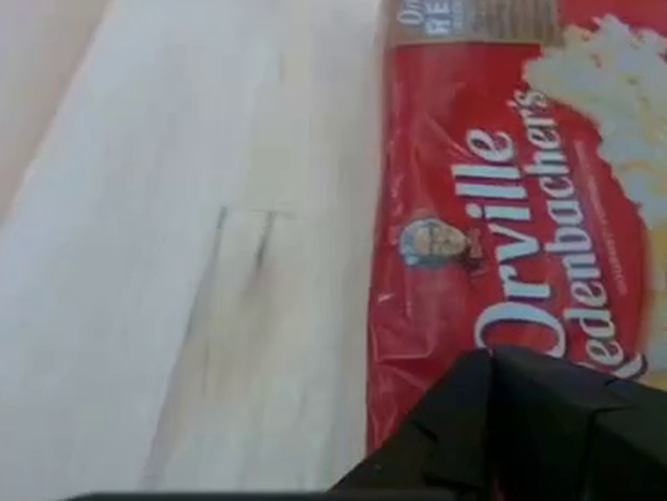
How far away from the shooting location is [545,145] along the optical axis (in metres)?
0.132

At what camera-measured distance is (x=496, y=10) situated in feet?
0.496

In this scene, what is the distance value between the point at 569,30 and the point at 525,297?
7.6 cm

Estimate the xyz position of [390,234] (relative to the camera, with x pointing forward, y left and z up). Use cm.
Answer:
(12.7, -1.3, 0.3)

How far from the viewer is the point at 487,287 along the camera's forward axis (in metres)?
0.119

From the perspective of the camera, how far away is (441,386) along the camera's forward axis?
0.084m

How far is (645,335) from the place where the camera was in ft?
0.366

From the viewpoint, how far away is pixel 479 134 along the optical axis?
0.135 m

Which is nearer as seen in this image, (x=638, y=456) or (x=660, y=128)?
(x=638, y=456)

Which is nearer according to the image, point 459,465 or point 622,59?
point 459,465

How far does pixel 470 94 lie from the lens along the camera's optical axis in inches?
5.52

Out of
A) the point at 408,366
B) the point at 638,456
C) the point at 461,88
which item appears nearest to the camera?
the point at 638,456

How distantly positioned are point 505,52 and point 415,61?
23 millimetres

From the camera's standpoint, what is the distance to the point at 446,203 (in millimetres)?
128

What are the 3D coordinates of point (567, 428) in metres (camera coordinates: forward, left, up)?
(0.066, -0.028, -0.021)

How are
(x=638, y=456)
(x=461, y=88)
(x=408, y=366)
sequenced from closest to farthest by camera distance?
(x=638, y=456) < (x=408, y=366) < (x=461, y=88)

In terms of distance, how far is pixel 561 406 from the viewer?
70 millimetres

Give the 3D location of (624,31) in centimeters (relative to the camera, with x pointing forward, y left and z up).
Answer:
(14.5, -7.5, 5.7)

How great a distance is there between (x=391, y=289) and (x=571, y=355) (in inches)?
1.51

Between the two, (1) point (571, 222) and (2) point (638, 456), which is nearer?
(2) point (638, 456)

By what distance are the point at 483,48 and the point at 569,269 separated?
62 millimetres

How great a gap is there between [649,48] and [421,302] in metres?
0.093
